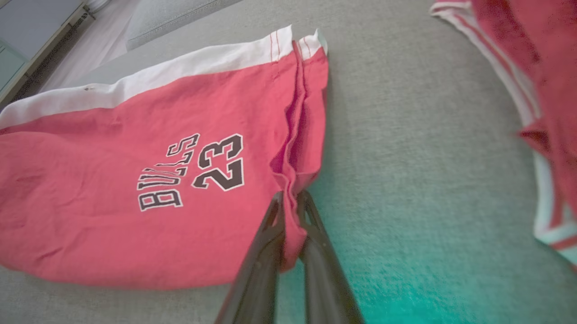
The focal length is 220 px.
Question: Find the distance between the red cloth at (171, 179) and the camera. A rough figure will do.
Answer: About 0.13 meters

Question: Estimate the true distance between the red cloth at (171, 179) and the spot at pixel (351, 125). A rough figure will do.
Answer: About 0.11 meters

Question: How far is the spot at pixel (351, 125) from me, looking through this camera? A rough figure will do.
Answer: About 0.12 meters

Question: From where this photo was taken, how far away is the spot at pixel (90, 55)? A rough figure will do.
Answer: About 1.65 meters

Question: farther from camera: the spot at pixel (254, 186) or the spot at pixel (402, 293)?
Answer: The spot at pixel (254, 186)

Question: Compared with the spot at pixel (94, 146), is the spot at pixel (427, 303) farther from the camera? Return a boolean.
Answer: False

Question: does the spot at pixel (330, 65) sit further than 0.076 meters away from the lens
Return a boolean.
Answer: True

